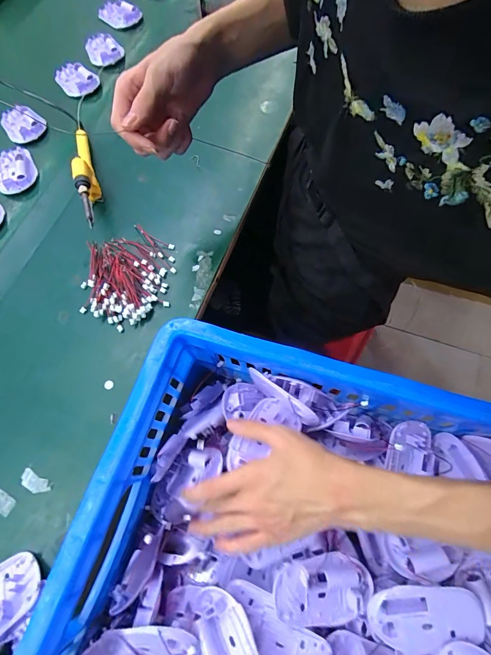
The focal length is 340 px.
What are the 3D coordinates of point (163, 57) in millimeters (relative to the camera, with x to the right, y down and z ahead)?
(-74, -242, 302)

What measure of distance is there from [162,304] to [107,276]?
0.265ft

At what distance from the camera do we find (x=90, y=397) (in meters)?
0.39

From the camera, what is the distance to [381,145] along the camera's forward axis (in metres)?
0.27

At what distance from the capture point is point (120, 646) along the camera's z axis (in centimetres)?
31.5

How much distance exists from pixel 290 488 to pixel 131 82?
0.40m

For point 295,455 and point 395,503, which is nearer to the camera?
point 395,503

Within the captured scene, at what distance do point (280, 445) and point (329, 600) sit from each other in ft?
0.51

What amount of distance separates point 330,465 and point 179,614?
236mm

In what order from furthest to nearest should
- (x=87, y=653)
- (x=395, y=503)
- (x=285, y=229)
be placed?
(x=285, y=229)
(x=87, y=653)
(x=395, y=503)

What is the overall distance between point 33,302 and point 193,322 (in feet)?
0.78

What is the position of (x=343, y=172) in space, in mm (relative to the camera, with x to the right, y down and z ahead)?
(103, -163, 353)

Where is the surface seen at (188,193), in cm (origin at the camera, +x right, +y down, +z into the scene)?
(-8.4, -20.0, 50.0)

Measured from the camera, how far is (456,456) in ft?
1.15

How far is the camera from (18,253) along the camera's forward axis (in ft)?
1.55

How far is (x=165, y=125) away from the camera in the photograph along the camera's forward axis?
0.33 metres

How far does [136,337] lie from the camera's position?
1.374 feet

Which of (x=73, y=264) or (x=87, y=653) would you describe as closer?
(x=87, y=653)

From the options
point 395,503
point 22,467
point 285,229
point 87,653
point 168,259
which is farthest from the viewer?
point 285,229

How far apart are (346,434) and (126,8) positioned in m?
0.83

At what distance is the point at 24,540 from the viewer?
344mm

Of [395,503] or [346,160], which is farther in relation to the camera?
[346,160]

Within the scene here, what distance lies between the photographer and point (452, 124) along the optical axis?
190mm
